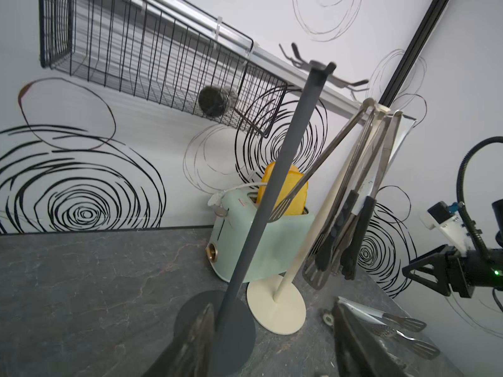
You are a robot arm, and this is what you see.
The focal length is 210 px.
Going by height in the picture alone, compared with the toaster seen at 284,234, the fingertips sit lower.
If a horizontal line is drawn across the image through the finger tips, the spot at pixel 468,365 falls below it.
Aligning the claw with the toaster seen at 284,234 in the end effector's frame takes 29 millimeters right and 195 millimeters down.
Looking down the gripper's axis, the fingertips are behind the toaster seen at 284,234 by 301 millimeters.
